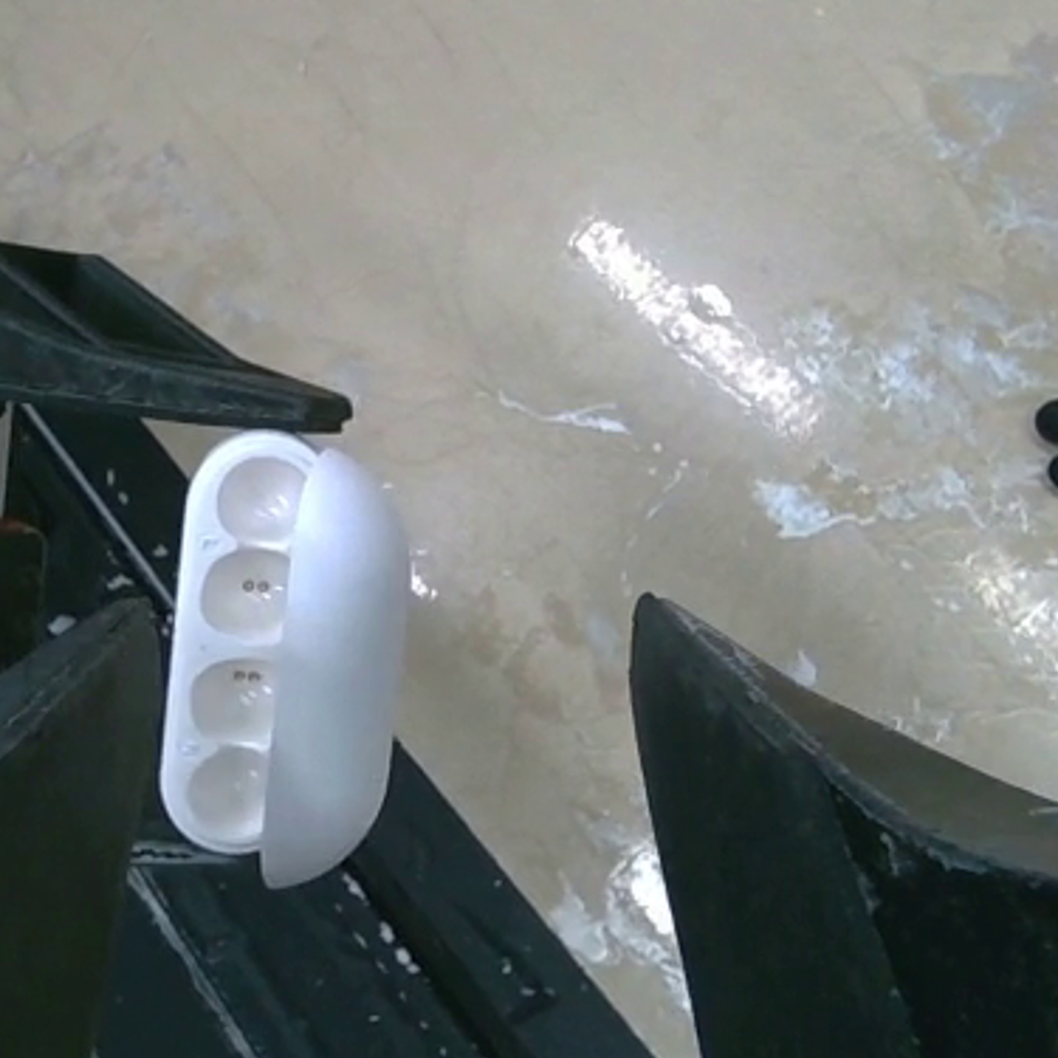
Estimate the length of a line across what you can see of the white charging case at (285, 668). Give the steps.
Real size ≈ 7.3 cm
Endpoints: (265, 880), (307, 445)
Size in pixels = √((307 - 265)² + (880 - 445)²) = 437 px
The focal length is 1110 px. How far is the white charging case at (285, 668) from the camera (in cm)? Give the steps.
Depth = focal length · real size / size in pixels = 1110 · 7.3 / 437 = 18.5 cm
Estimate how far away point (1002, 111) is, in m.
0.33
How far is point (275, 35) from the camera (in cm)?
45.2
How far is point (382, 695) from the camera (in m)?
0.18
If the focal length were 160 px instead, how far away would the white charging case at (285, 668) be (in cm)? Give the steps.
Depth = focal length · real size / size in pixels = 160 · 7.3 / 437 = 2.7 cm
